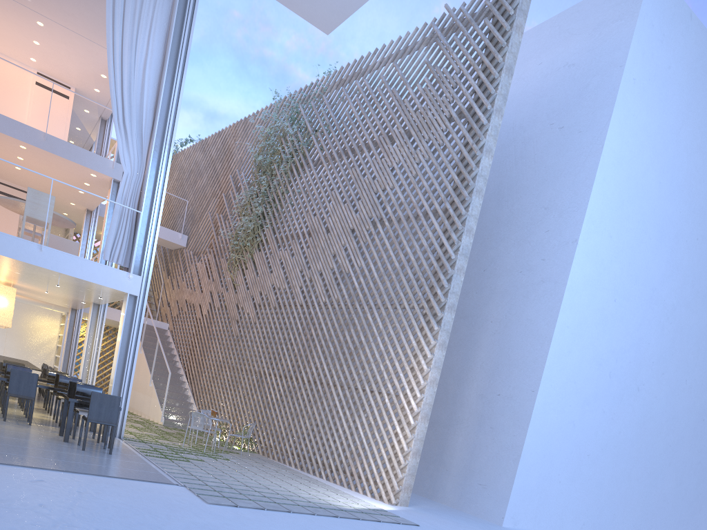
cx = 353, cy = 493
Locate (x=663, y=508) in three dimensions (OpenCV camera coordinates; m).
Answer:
(3.54, 0.18, 6.48)

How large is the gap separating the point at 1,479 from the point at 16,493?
26 cm

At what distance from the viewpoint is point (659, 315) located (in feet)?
18.3

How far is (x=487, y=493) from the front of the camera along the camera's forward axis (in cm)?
523

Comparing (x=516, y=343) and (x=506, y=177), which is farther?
(x=506, y=177)

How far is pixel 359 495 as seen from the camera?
4.96 metres

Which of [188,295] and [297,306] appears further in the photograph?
[188,295]

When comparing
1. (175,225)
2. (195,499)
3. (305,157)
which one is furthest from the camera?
(175,225)

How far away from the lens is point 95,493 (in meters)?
2.82

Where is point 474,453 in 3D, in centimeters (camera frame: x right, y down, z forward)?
(116, -38, 542)

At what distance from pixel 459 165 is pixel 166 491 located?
3.45m

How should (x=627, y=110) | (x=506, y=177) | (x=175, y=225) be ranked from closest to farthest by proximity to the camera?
1. (x=627, y=110)
2. (x=506, y=177)
3. (x=175, y=225)

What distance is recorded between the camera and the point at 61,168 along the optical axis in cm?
622

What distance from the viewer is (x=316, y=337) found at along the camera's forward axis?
5779mm

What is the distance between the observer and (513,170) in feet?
17.8

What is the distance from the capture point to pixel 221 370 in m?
7.30

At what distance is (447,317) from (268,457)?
2.60 metres

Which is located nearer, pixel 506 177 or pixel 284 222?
pixel 506 177

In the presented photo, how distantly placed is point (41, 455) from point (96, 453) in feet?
1.76

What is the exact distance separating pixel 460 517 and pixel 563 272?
7.39 ft

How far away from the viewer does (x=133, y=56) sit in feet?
14.8

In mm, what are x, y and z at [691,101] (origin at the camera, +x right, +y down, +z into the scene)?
(3026, -3514, 5087)

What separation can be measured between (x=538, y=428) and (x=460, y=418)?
2.84 ft
